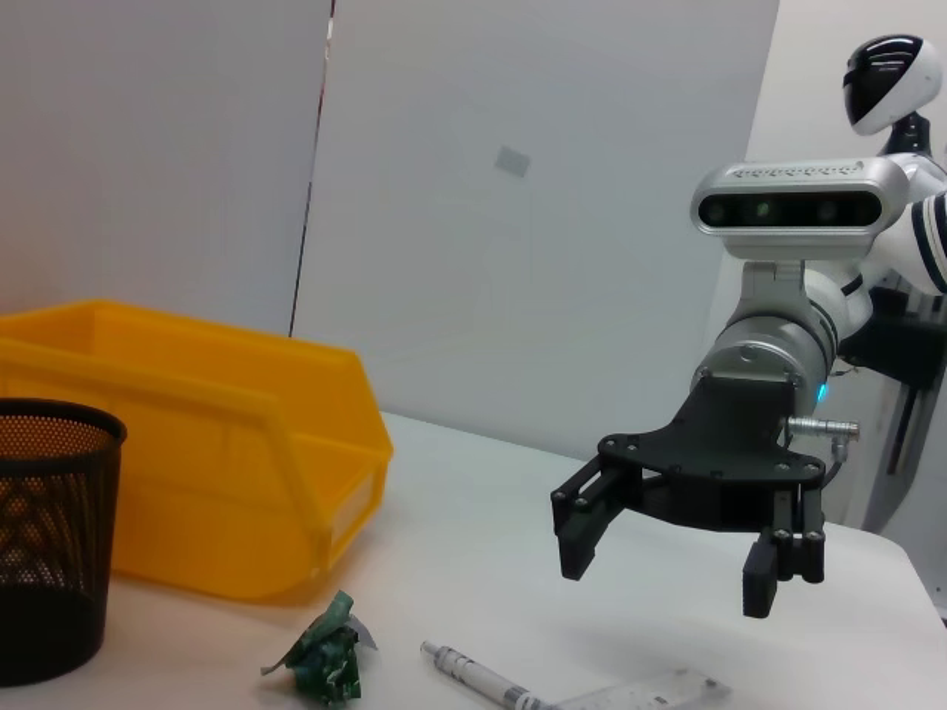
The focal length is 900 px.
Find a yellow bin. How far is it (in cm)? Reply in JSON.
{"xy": [258, 450], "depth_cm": 45.7}
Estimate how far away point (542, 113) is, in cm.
83.3
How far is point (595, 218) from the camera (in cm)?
83.8
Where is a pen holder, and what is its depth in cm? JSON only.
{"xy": [48, 487], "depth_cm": 37.4}
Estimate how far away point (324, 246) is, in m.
0.902
